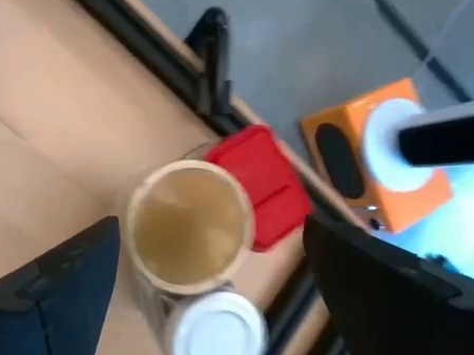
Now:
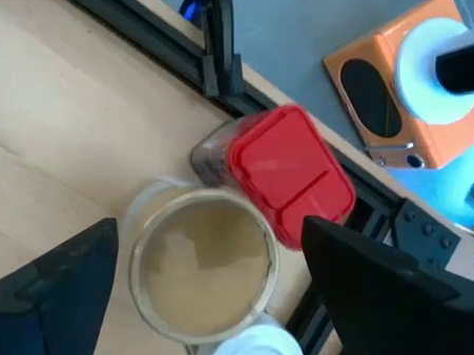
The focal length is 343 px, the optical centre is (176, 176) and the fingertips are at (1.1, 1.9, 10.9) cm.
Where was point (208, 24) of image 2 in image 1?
[207, 55]
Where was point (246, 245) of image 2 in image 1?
[225, 219]
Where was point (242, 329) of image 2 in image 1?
[210, 290]
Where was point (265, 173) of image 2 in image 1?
[239, 176]
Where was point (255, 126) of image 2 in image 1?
[233, 138]
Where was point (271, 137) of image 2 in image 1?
[245, 149]
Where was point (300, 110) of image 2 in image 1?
[270, 131]
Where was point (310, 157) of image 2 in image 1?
[275, 171]
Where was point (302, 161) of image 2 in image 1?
[268, 173]
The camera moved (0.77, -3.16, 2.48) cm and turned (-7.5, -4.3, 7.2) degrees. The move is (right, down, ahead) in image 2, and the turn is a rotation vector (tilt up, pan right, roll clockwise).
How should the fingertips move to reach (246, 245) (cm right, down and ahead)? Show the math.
In image 1: (225, 219)
Lens distortion: small
Without the rotation = (225, 219) rotated by (7.5, 4.3, -7.2) degrees = (253, 166)
Shift in y = 166 - 245 = -79 px
Pixels from centre = 166 - 176 = -10 px
Depth = (focal length × move down - pixels from centre × move ahead) / shift = (343 × (-3.16) - (-10) × 2.48) / (-79) = (-1083.88 - (-24.8)) / (-79) = -1059.08 / (-79) = 13.4 cm
Right of the camera = (x - centre x) × depth / focal length = (246 - 176) × 13.4 / 343 = 2.7 cm
Down from the camera = (y - centre y) × depth / focal length = (245 - 176) × 13.4 / 343 = 2.7 cm
Offset = (right, down, depth) - fingertips = (2.7, 2.7, 13.4) - (1.1, 1.9, 10.9) = (1.6, 0.8, 2.5) cm
Between the fingers? no
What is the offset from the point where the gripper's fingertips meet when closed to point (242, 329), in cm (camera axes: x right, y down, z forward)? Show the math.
In image 1: (210, 290)
Lens distortion: small
Without the rotation = (210, 290) rotated by (7.5, 4.3, -7.2) degrees = (246, 236)
Shift in y = 236 - 329 = -93 px
Pixels from centre = 236 - 176 = 60 px
Depth = (focal length × move down - pixels from centre × move ahead) / shift = (343 × (-3.16) - 60 × 2.48) / (-93) = (-1083.88 - 148.8) / (-93) = -1232.68 / (-93) = 13.3 cm
Right of the camera = (x - centre x) × depth / focal length = (242 - 176) × 13.3 / 343 = 2.6 cm
Down from the camera = (y - centre y) × depth / focal length = (329 - 176) × 13.3 / 343 = 5.9 cm
Offset = (right, down, depth) - fingertips = (2.6, 5.9, 13.3) - (1.1, 1.9, 10.9) = (1.5, 4.0, 2.4) cm
Between the fingers? no
